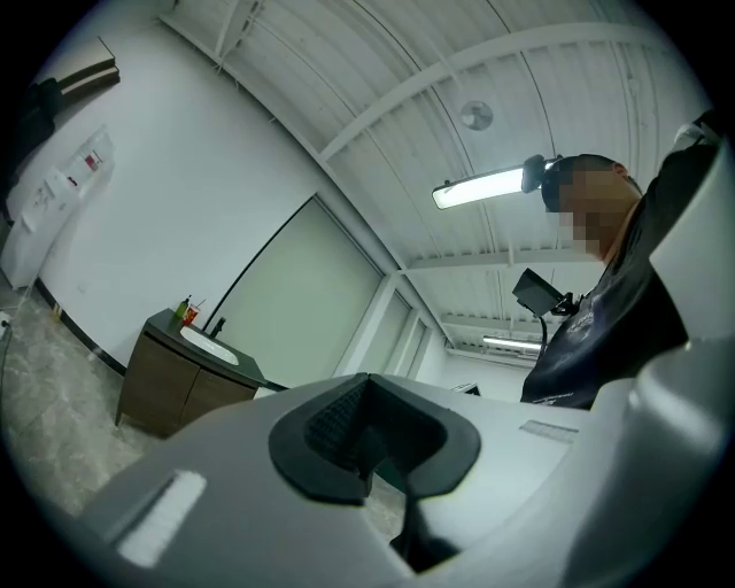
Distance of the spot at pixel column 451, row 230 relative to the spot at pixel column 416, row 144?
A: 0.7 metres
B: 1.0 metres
B: 1.0 metres
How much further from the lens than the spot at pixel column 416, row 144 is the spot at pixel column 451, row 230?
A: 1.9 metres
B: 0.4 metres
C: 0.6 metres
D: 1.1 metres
C: 0.6 metres
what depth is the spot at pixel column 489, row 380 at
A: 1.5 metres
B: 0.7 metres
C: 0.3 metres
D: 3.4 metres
D: 3.4 metres
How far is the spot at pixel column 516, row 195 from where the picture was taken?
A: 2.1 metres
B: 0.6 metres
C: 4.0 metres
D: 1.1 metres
D: 1.1 metres
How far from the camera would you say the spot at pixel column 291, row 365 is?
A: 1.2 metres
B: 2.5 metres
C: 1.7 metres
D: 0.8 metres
C: 1.7 metres
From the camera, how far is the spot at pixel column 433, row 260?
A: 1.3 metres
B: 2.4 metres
B: 2.4 metres
